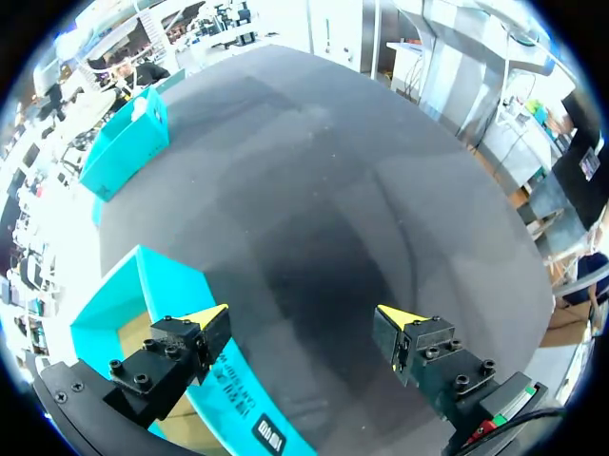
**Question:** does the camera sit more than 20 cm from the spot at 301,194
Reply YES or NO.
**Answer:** YES.

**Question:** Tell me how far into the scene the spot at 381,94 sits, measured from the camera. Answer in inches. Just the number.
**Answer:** 17.3

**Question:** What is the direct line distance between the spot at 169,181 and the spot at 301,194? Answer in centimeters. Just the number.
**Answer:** 31.7

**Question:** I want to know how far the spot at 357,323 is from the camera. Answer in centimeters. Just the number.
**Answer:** 25.1

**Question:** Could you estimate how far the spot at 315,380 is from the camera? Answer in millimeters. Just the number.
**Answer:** 224

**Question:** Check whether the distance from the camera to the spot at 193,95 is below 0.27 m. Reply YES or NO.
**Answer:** NO.

